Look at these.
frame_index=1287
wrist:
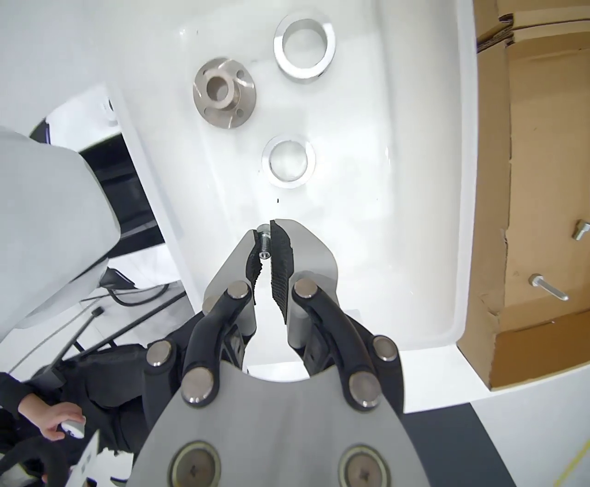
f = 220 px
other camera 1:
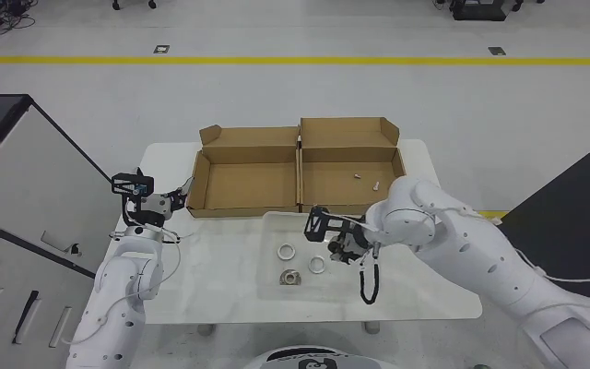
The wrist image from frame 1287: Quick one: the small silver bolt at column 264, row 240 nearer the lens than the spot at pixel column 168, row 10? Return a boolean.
true
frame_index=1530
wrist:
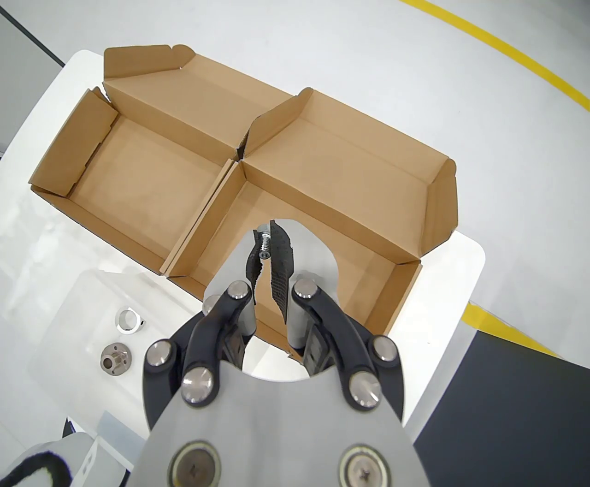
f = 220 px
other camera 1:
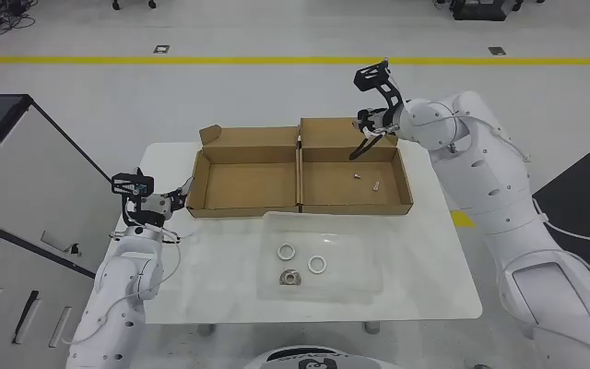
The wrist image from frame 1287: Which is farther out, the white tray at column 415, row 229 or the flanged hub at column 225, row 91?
Probably the white tray.
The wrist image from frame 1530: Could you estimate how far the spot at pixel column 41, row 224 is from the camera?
Approximately 0.435 m.
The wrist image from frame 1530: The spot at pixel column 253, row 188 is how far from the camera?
About 0.410 m.
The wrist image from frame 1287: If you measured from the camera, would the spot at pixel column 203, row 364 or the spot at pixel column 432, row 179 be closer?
Going with the spot at pixel column 203, row 364.
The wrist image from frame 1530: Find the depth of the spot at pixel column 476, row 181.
Roughly 1.067 m.
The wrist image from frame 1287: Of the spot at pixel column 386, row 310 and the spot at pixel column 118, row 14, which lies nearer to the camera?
Closer: the spot at pixel column 118, row 14
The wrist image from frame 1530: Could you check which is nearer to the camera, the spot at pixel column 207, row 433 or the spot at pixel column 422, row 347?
Looks like the spot at pixel column 207, row 433.
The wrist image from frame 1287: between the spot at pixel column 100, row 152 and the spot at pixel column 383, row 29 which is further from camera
The spot at pixel column 100, row 152 is further.
